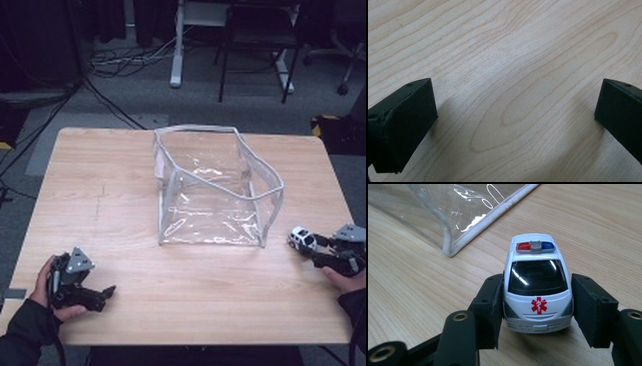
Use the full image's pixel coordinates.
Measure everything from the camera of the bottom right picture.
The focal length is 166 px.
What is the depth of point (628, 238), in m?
0.163
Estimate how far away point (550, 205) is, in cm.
20.3
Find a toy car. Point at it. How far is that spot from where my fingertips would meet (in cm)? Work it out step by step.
Where the fingertips would meet: pixel (536, 284), depth ≈ 11.2 cm
Toy car: pixel (538, 282), depth ≈ 8.3 cm
Ahead = object depth − fingertip depth = 8.3 − 11.2 = -2.9 cm
Right of the fingertips ≈ -0.1 cm
Down from the fingertips ≈ -0.2 cm
Distance = √(ahead² + right² + down²) = √((-2.9)² + (-0.1)² + (-0.2)²) = 2.9 cm
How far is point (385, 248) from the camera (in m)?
0.168
